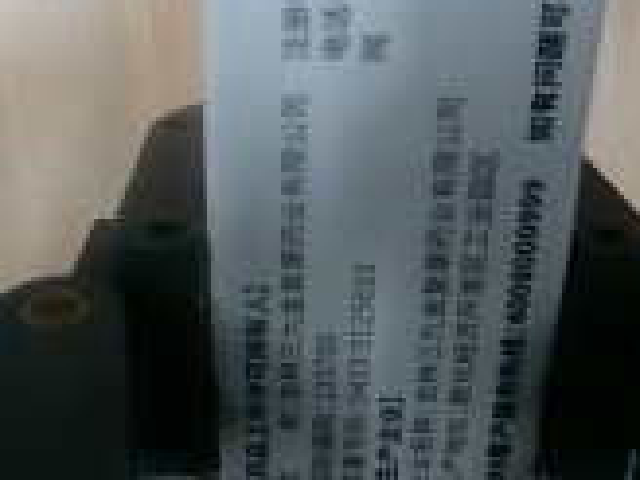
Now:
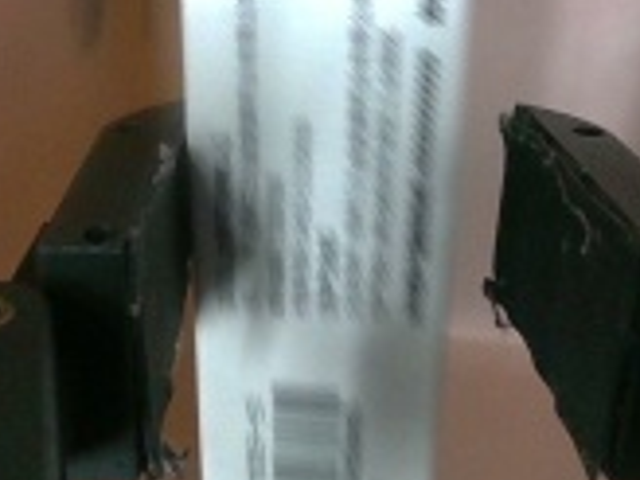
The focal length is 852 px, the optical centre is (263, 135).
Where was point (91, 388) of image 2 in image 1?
on the gripper
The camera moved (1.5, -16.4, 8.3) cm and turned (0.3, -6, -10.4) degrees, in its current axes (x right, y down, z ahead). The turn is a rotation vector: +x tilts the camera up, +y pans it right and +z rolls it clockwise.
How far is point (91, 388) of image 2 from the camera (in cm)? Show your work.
Same point in image 1: it moves with the camera, so can't triangulate
Estimated depth: about 7.2 cm
